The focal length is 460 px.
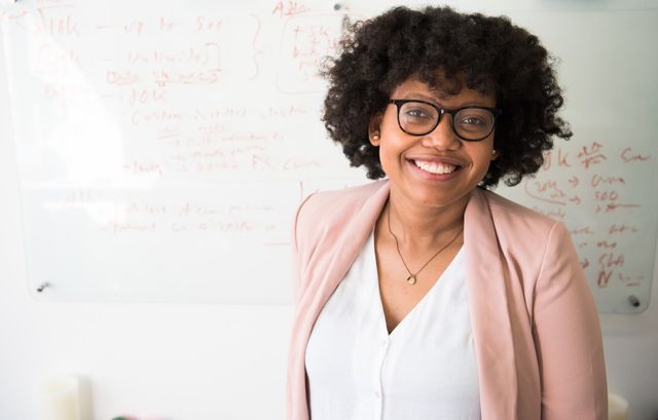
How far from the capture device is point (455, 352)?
0.78 metres

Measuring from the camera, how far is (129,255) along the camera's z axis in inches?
58.6

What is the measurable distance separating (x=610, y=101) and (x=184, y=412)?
1647 mm

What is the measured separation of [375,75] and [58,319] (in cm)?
140

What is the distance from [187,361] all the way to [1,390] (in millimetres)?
720

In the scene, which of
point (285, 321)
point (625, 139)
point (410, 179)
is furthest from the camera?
point (285, 321)

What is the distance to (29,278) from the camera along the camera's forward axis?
1.54 m

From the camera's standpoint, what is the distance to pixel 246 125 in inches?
54.1

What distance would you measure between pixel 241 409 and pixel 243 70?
1.12 meters

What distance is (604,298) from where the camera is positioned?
4.48 feet

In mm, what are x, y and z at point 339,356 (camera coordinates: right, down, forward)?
(20, 275, 856)

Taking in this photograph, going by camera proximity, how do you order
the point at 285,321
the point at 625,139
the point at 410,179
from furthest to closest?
1. the point at 285,321
2. the point at 625,139
3. the point at 410,179

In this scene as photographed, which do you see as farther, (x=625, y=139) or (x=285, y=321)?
(x=285, y=321)

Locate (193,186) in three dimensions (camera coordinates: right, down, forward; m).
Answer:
(-0.42, -0.07, 1.43)

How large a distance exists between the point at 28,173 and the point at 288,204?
0.85 metres

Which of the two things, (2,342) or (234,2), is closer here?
(234,2)

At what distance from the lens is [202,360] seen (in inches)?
60.8

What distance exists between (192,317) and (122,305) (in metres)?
0.24

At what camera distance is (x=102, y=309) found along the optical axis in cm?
155

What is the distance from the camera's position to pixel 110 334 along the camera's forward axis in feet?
5.12

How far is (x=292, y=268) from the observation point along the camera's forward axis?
3.57 ft

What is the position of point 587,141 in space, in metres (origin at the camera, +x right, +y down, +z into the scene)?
(0.72, -0.19, 1.28)
